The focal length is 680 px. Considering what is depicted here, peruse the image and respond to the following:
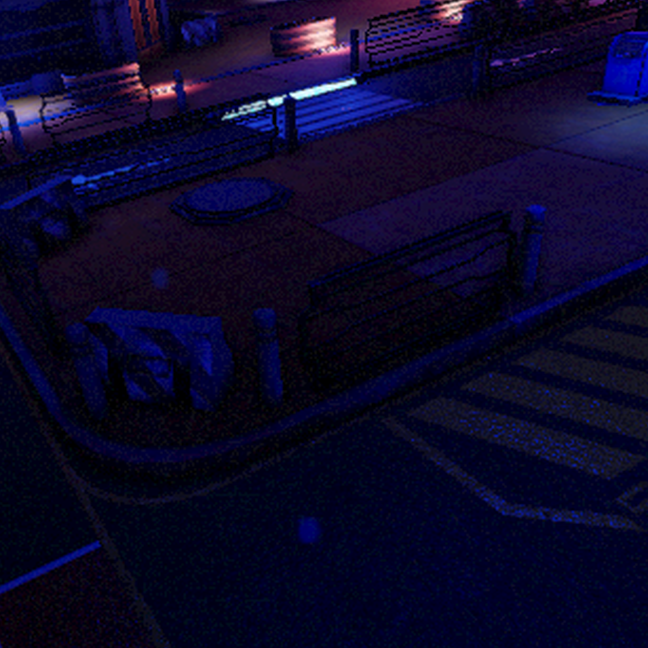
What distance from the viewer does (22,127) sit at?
725 inches

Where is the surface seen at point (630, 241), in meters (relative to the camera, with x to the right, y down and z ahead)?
(3.93, -1.02, 9.80)

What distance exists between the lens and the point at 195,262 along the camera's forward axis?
1005 cm

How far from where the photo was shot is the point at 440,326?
816cm

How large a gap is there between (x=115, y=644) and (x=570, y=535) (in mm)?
3704

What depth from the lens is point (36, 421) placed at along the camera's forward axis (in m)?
7.15

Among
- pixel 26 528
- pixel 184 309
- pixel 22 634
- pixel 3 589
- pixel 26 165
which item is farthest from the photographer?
pixel 26 165

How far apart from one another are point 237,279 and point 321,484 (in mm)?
4085

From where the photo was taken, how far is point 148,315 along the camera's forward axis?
6.90 metres

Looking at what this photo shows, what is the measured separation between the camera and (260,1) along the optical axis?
126ft

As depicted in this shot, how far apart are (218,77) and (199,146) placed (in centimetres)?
670

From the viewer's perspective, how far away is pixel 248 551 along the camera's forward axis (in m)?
5.51

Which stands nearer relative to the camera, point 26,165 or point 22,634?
point 22,634

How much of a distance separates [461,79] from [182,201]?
10394 mm

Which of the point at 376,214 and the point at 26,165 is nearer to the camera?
the point at 376,214

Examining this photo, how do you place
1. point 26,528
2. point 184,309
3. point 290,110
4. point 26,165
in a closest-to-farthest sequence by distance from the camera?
1. point 26,528
2. point 184,309
3. point 290,110
4. point 26,165

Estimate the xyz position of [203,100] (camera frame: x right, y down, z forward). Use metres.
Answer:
(-3.50, -6.18, 19.24)

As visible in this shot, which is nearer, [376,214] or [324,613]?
[324,613]

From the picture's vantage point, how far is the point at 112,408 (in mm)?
6987

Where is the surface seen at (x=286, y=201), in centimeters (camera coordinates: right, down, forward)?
(-74, -205, 1185)

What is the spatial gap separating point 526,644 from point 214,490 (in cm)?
287

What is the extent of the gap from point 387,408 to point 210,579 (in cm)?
272

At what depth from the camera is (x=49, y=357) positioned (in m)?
7.93
